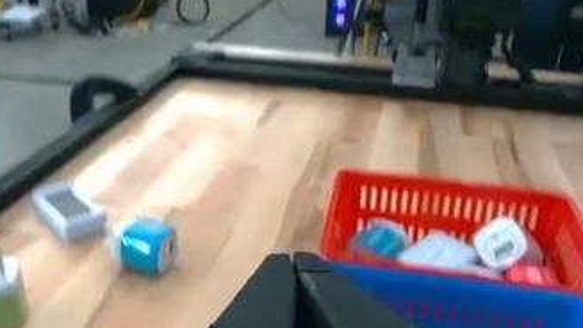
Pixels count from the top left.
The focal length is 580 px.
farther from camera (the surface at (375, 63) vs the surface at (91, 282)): surface at (375, 63)
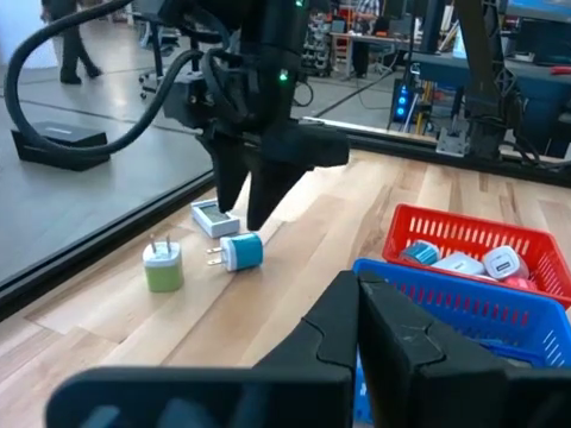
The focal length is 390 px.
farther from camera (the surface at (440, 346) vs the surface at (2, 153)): surface at (2, 153)
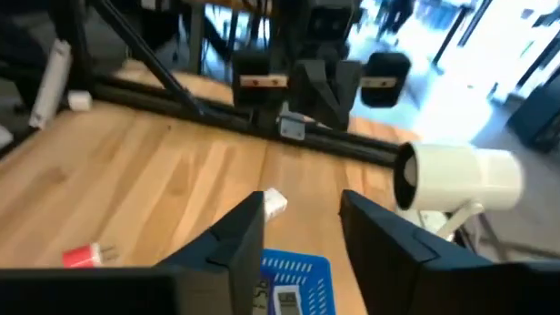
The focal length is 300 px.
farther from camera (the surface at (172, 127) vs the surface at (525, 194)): surface at (525, 194)
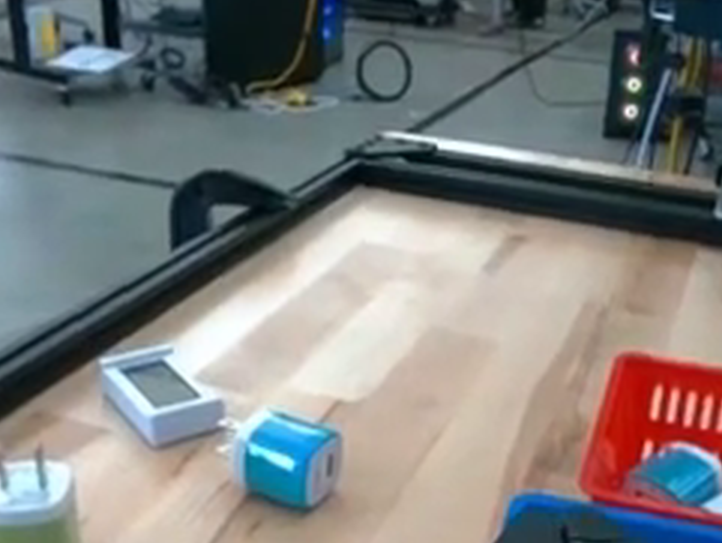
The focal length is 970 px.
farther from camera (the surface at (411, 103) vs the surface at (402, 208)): surface at (411, 103)
